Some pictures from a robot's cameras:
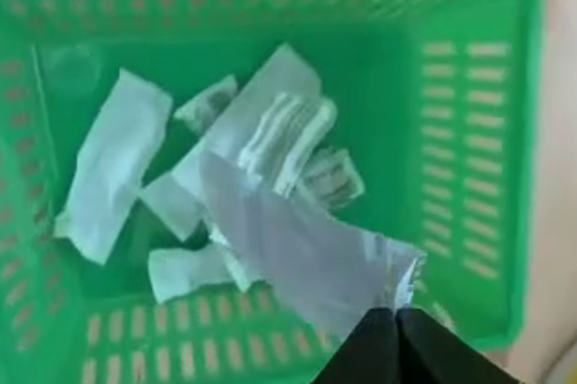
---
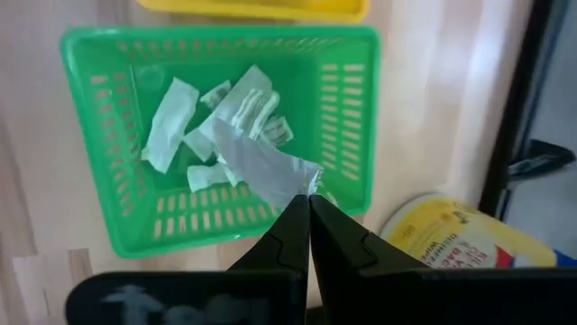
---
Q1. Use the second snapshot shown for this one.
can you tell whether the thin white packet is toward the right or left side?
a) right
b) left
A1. b

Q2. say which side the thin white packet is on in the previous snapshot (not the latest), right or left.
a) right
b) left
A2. b

